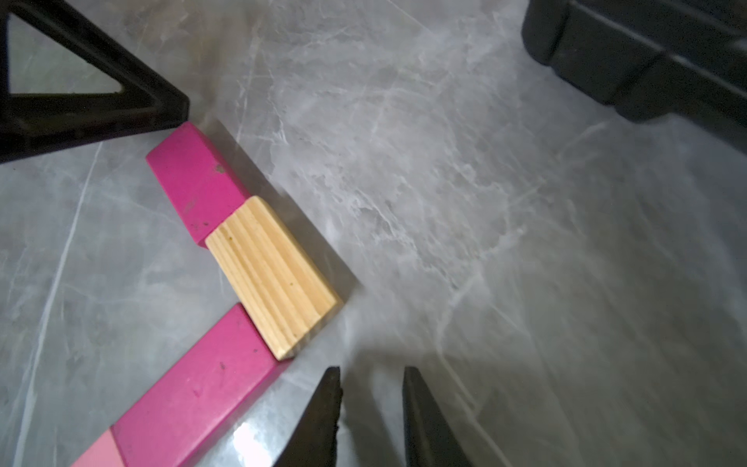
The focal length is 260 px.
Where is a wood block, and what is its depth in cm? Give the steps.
Position in the image: (275, 274)
Edge pixels: (225, 219), (313, 335)
Apparent size = sqrt((313 - 225)^2 + (335 - 219)^2) = 146 px
Actual size ≈ 6.1 cm
Depth = focal length * actual size / apparent size = 260 * 6.1 / 146 = 10.9 cm
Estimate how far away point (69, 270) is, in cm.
13.7
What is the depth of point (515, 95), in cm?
12.7
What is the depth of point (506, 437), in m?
0.090
